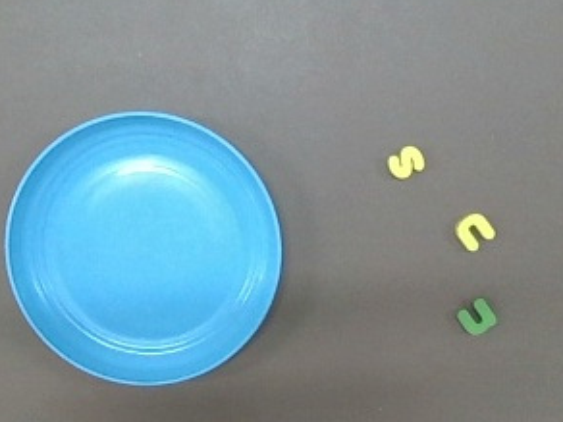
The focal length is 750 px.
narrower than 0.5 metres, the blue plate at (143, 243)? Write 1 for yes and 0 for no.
1
